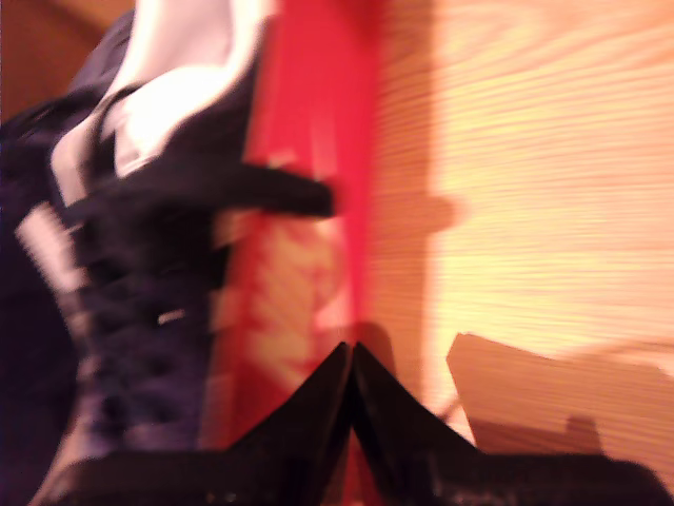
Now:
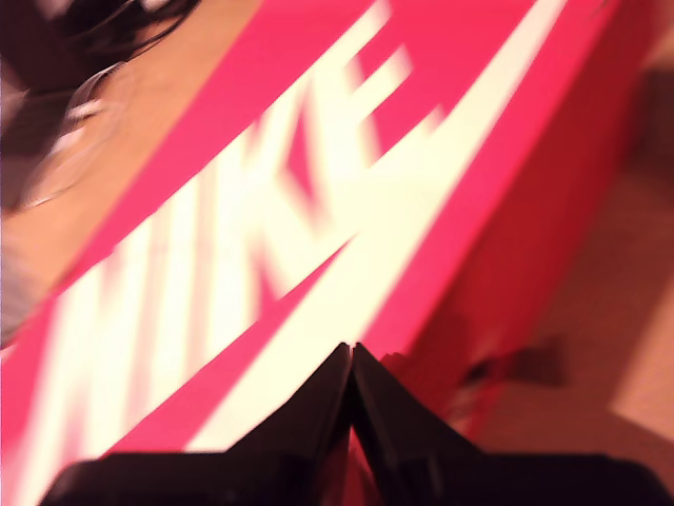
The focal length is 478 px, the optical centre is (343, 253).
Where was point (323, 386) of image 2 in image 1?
on the gripper
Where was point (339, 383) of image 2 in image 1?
on the gripper
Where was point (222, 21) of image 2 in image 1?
out of view
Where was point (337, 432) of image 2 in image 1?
on the gripper
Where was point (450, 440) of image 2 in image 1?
on the gripper
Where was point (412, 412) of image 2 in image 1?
on the gripper
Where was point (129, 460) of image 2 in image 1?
on the gripper
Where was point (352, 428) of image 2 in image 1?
on the gripper
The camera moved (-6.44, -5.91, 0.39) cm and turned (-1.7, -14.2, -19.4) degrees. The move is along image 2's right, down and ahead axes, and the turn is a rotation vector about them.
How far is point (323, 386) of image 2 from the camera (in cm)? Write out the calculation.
Same point in image 1: it moves with the camera, so can't triangulate
Estimated depth ≈ 10.3 cm
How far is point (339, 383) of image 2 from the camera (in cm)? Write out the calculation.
Same point in image 1: it moves with the camera, so can't triangulate
Estimated depth ≈ 10.5 cm
